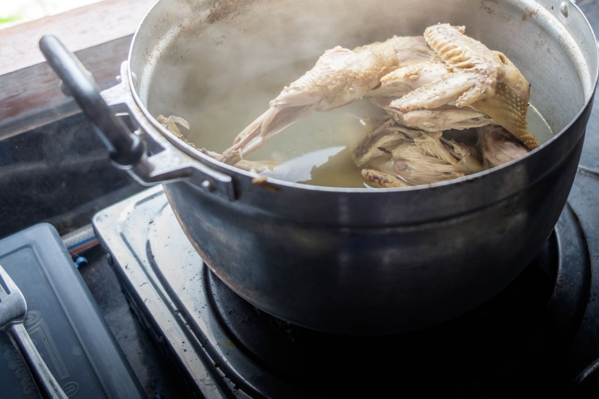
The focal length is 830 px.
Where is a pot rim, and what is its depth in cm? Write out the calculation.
Pixel: (362, 190)
Edges: (134, 101), (597, 51)
Size in the image = sqrt((597 - 134)**2 + (101 - 51)**2) = 466 px
Actual size ~ 29.8 cm
Depth = focal length * actual size / size in the image = 830 * 29.8 / 466 = 53.1 cm
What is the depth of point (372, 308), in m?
0.56
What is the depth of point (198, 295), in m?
0.69
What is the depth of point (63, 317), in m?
0.70
